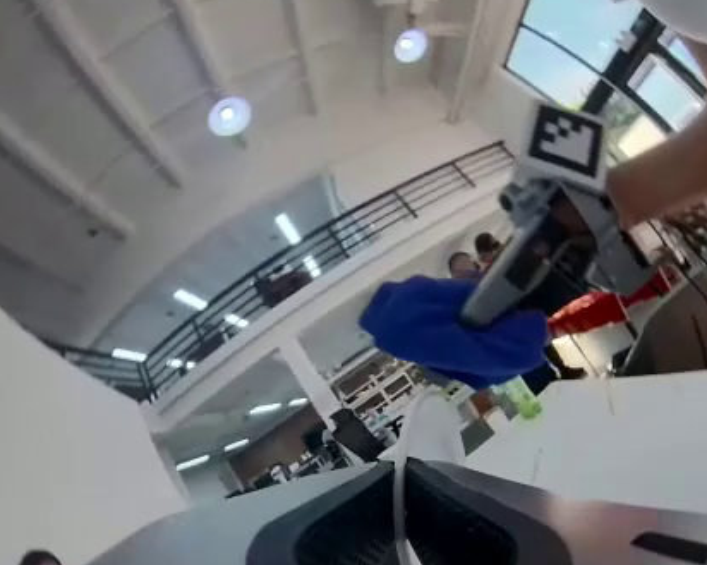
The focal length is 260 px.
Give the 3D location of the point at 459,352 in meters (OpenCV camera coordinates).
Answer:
(0.080, 0.052, 0.180)

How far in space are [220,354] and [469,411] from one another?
3.72 meters

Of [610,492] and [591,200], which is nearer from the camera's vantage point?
[591,200]

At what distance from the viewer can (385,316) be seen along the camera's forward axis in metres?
0.21

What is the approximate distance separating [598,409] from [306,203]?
6229 mm

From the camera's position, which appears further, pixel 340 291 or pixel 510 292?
pixel 340 291

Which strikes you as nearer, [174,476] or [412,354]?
[412,354]

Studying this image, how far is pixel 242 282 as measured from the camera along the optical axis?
4.21 meters

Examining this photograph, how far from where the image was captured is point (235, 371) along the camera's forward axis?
3.41 meters

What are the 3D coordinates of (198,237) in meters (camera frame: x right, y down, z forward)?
(-2.837, -0.884, 4.565)

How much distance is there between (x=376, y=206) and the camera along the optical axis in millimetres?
4594

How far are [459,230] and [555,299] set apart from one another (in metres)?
4.11

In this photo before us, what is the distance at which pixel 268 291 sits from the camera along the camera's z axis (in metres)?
4.21

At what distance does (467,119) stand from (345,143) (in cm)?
284.2

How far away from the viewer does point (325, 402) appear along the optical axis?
3073mm

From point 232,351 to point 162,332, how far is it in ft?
13.91

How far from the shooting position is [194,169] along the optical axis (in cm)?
475.1

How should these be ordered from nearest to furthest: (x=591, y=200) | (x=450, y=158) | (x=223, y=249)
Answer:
(x=591, y=200), (x=450, y=158), (x=223, y=249)

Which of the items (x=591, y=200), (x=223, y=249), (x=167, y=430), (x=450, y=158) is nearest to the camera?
(x=591, y=200)

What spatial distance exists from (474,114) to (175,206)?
20.840 feet

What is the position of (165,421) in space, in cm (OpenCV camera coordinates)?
(-296.3, 195.8, 322.6)

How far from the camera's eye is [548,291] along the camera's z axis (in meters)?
0.18

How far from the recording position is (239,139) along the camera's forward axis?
4.82 meters
